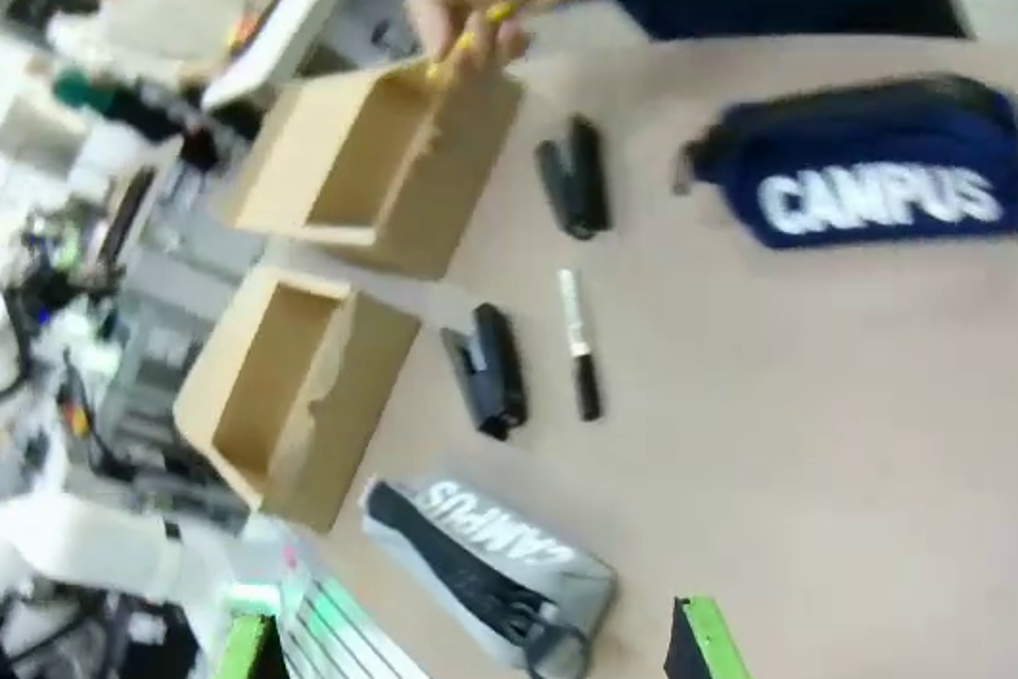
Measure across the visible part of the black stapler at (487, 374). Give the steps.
True span ≈ 5.2 cm
Opposite edges: (458, 384), (518, 364)
Span in the image = √((518 − 458)² + (384 − 364)²) = 63 px
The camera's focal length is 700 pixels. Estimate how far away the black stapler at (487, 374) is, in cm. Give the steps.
Distance from the camera = focal length × true span ÷ span in the image = 700 × 5.2 ÷ 63 = 57.8 cm
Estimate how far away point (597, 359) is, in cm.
51.2
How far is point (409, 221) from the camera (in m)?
0.655
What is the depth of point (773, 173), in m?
0.371
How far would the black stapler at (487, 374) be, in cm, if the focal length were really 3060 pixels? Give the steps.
Distance from the camera = focal length × true span ÷ span in the image = 3060 × 5.2 ÷ 63 = 252.6 cm
